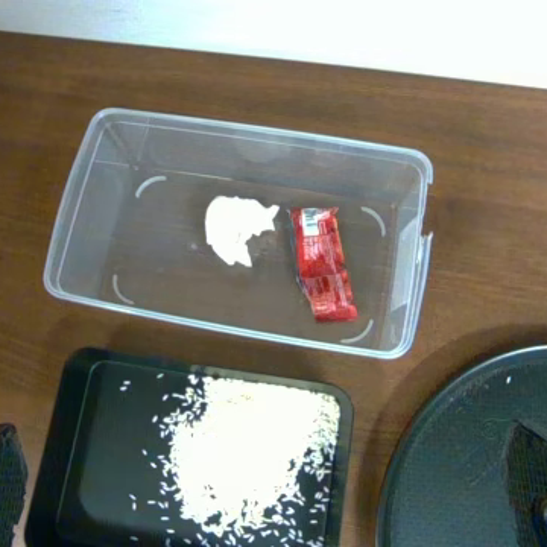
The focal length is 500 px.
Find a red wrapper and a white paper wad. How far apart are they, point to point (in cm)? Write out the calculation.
Red wrapper: at (322, 265), depth ≈ 50.0 cm
White paper wad: at (240, 230), depth ≈ 50.4 cm
Gap across the image ≈ 9.0 cm
Depth gap = 50.4 - 50.0 = 0.4 cm
Distance = √(gap across the image² + depth gap²) = √(9.0² + 0.4²) = 9.0 cm
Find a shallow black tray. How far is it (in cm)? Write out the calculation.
Location: (91, 441)
Opposite edges: (46, 445), (343, 489)
Apparent size = √((343 - 46)² + (489 - 445)²) = 300 px
Actual size ≈ 27.7 cm
Depth = focal length · actual size / apparent size = 500 · 27.7 / 300 = 46.2 cm
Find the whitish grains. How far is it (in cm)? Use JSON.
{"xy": [242, 455], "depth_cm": 46.5}
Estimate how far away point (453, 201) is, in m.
0.527
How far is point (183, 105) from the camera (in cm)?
57.9
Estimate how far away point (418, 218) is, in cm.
42.6
